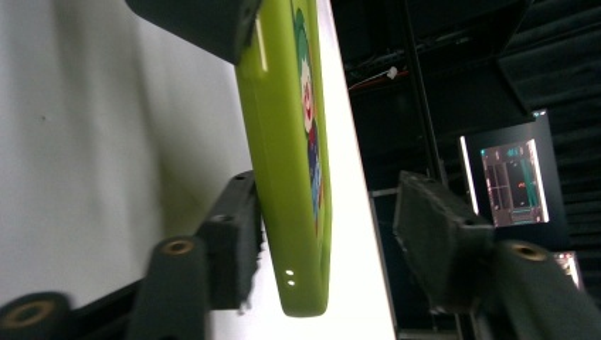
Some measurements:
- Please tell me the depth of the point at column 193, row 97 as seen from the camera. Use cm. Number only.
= 16.2
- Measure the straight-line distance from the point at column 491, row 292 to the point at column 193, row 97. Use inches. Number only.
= 6.0
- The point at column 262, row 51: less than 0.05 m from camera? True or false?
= False
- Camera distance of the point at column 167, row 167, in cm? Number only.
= 13.9
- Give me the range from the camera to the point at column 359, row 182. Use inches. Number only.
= 16.7
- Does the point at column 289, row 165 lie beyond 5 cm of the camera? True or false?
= True
